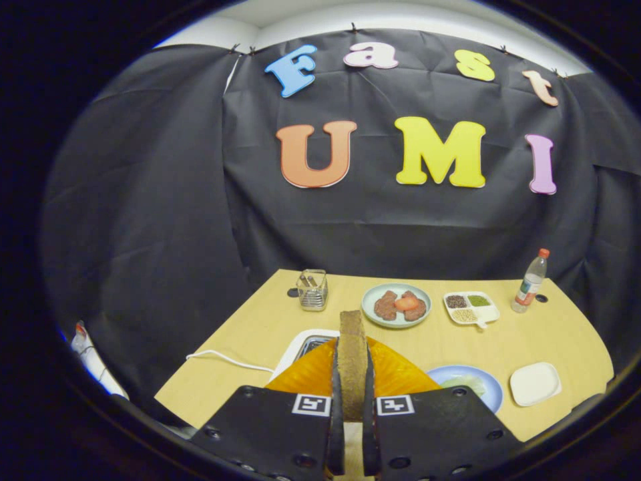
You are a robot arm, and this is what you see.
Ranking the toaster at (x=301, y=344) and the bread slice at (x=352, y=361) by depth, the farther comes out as the toaster.
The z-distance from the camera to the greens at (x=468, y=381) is 9.7 in.
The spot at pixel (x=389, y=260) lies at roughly 32.6 in from the camera.
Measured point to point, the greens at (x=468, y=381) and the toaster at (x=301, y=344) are 13.1 in apart.
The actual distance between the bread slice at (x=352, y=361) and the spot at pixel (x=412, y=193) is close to 30.3 in.
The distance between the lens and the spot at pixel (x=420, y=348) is 15.5 in.
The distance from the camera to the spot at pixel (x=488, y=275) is 28.5 in.
